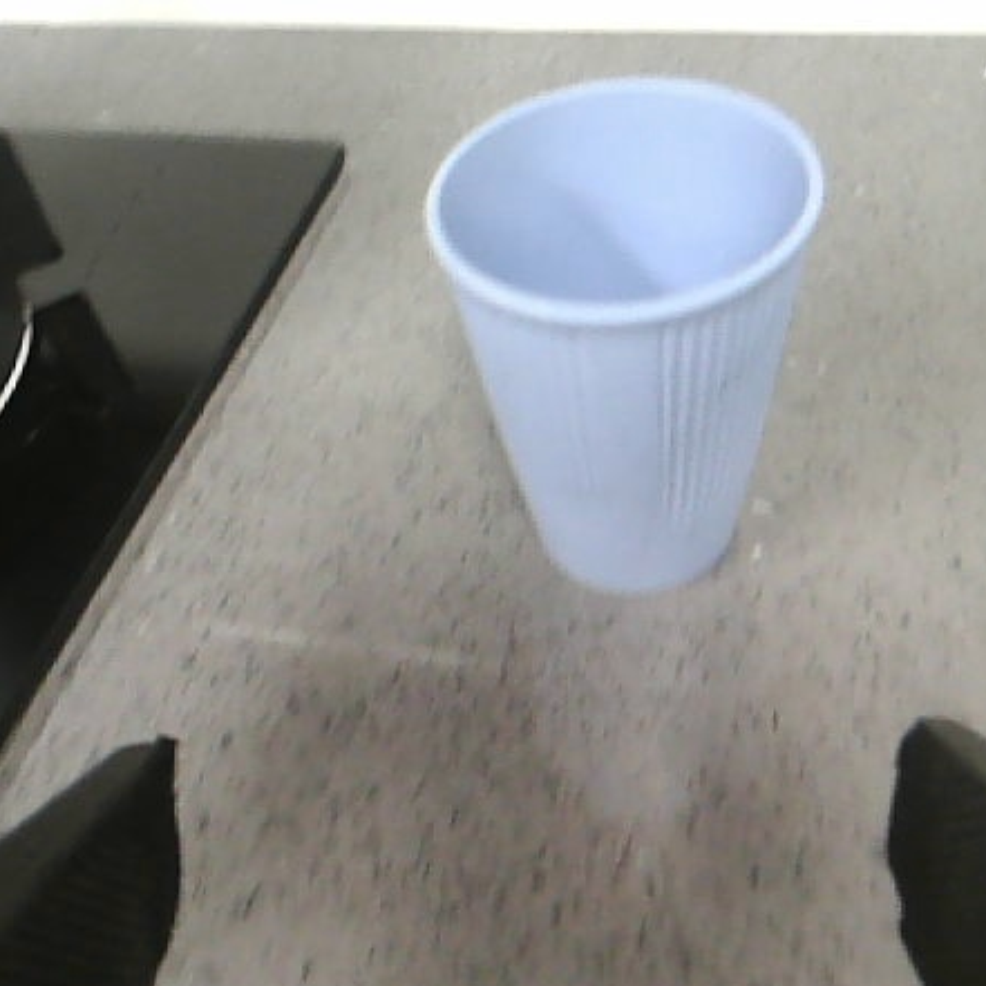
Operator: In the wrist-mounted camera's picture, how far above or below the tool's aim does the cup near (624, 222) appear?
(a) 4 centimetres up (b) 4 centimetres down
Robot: (a) 4 centimetres up
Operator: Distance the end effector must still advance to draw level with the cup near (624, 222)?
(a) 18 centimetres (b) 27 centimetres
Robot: (a) 18 centimetres
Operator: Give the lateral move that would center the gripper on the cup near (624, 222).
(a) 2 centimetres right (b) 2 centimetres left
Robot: (a) 2 centimetres right
